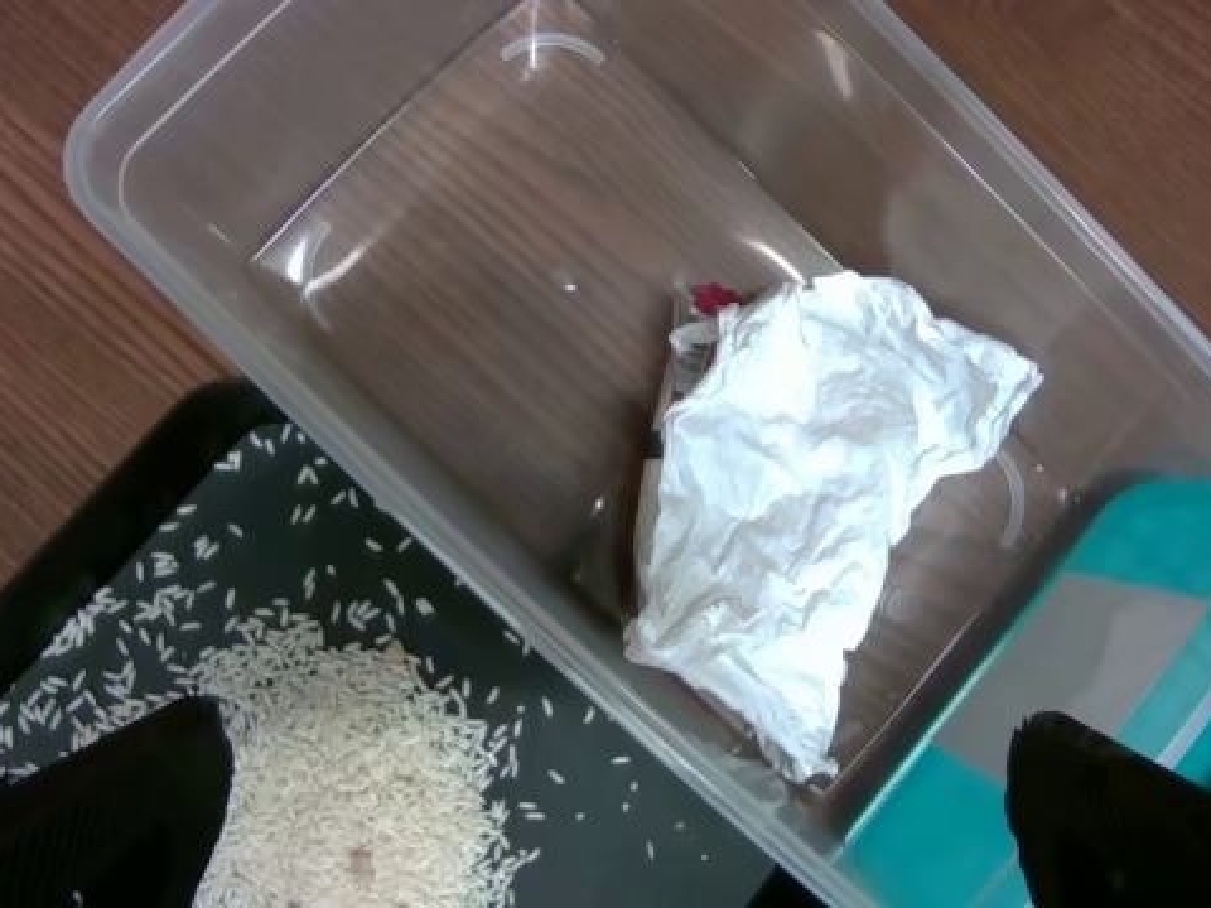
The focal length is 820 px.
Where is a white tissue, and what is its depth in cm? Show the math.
Position in the image: (859, 399)
Edge pixels: (661, 433), (889, 553)
Span in the image = √((889 - 661)² + (553 - 433)²) = 258 px
Actual span ≈ 8.0 cm
Depth = focal length × actual span / span in the image = 820 × 8.0 / 258 = 25.4 cm
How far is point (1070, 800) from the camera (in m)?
0.083
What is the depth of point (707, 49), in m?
0.281
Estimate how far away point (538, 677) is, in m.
0.294
